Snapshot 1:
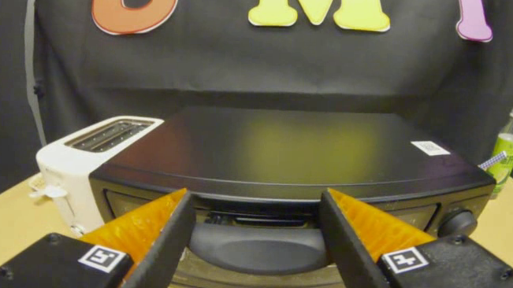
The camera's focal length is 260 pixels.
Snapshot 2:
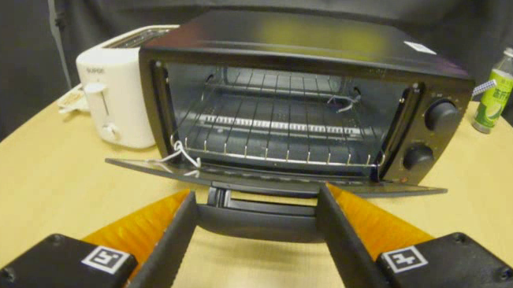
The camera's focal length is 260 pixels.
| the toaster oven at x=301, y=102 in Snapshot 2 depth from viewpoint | 41.5 cm. |
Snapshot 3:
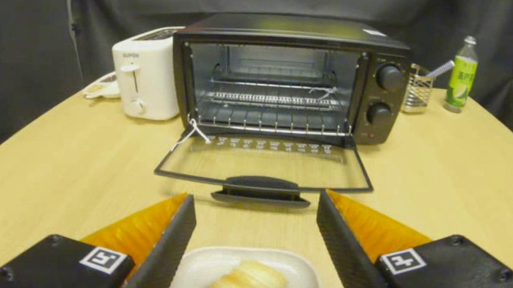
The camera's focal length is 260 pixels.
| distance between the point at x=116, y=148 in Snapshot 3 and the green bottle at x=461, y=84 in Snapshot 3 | 72.9 cm. |
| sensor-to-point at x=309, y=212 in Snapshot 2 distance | 16.0 cm. |
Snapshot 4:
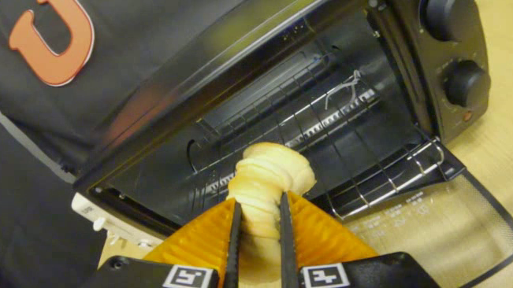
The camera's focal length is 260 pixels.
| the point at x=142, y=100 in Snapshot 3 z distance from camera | 43.2 cm. |
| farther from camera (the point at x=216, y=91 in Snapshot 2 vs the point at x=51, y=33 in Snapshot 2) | The point at x=51, y=33 in Snapshot 2. |
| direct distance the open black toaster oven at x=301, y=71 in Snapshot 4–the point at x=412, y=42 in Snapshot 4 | 24.0 cm. |
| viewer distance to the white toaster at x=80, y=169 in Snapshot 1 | 22.6 cm. |
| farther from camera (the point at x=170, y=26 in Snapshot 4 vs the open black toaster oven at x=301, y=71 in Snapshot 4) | The point at x=170, y=26 in Snapshot 4. |
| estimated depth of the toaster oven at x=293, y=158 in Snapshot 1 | 20.7 cm. |
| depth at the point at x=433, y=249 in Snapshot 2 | 7.1 cm. |
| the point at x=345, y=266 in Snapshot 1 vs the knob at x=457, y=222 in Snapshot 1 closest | The point at x=345, y=266 in Snapshot 1. |
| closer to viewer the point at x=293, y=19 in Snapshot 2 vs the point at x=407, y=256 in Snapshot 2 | The point at x=407, y=256 in Snapshot 2. |
